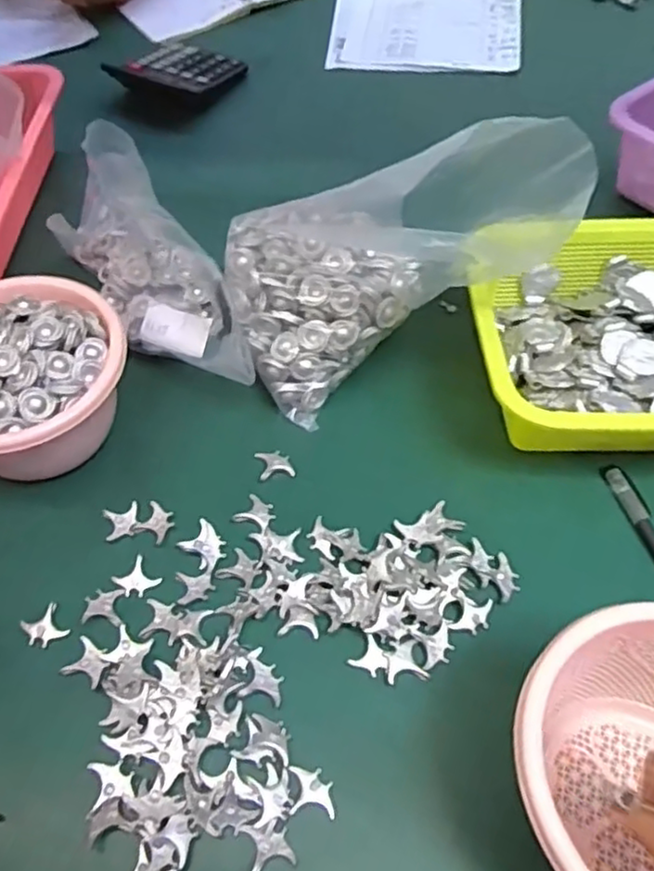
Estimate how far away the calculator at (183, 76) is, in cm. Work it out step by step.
Endpoints: (101, 64), (247, 71)
True size ≈ 17.0 cm
Size in pixels = √((247 - 101)² + (71 - 64)²) = 146 px
Focal length ≈ 660 px
Depth = focal length × true size / size in pixels = 660 × 17.0 / 146 = 76.8 cm
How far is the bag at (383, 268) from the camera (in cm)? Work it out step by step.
Endpoints: (245, 350), (570, 119)
True size ≈ 29.4 cm
Size in pixels = √((570 - 245)² + (350 - 119)²) = 399 px
Depth = focal length × true size / size in pixels = 660 × 29.4 / 399 = 48.6 cm
